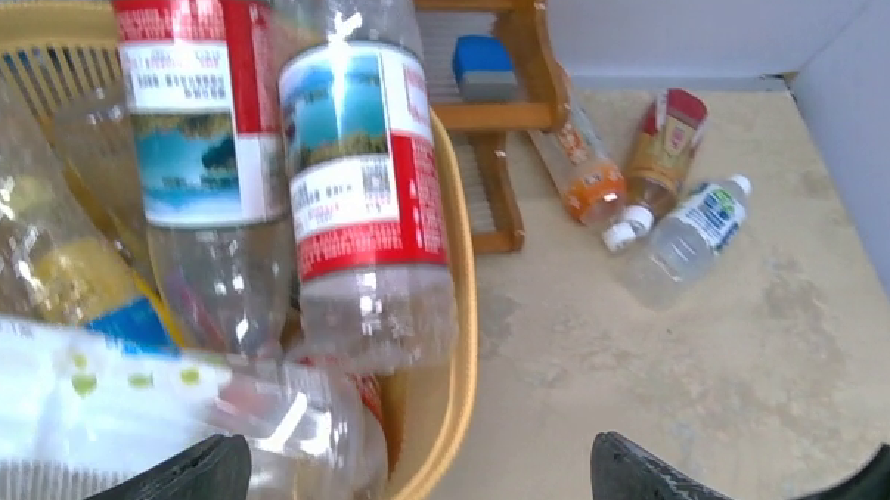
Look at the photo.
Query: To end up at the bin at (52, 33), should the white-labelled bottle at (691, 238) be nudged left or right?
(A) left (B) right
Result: (A) left
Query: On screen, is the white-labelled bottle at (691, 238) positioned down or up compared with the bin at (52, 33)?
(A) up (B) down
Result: (B) down
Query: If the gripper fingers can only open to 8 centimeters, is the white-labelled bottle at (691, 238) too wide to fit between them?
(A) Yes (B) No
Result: (B) No
